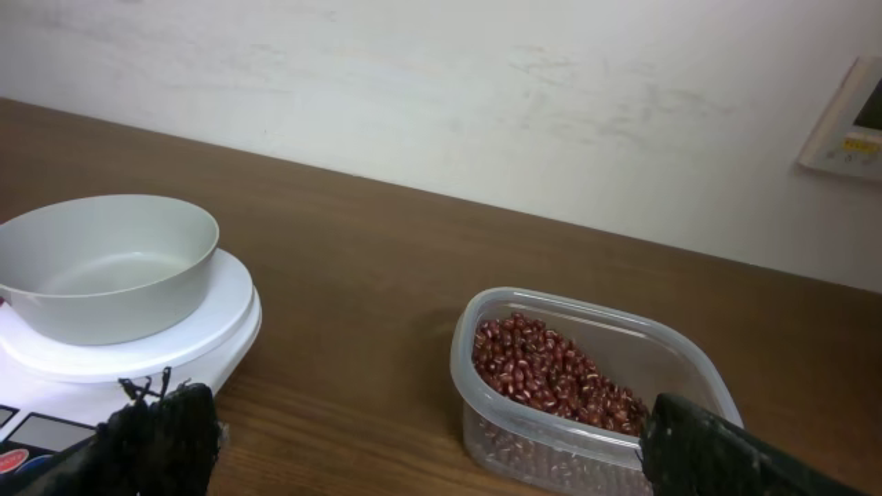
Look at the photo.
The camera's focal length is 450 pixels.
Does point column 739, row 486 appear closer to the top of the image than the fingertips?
no

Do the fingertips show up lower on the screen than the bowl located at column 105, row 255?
yes

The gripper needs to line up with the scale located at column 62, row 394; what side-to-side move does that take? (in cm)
20.7 left

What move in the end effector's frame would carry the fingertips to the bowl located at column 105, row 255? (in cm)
23.8 left, 6.6 down, 21.2 forward

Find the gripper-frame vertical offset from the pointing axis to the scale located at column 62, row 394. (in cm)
10.4 down

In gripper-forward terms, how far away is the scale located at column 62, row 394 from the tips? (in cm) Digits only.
11.5

